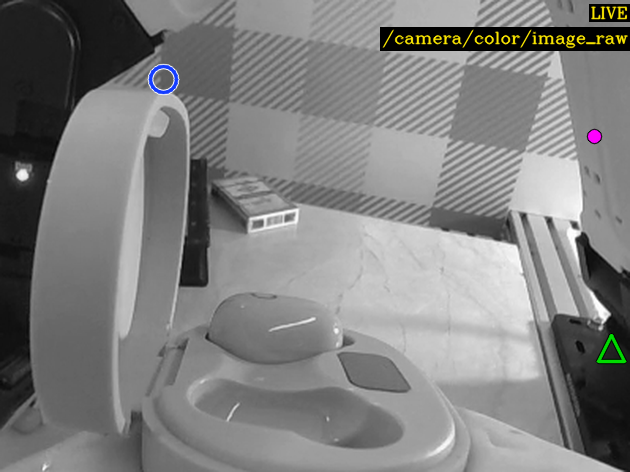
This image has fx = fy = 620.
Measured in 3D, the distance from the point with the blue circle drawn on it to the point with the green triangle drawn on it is twenty-two inches.
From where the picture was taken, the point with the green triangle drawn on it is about seventeen inches away.
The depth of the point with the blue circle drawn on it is twenty-nine inches.
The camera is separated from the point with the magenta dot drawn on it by thirteen inches.
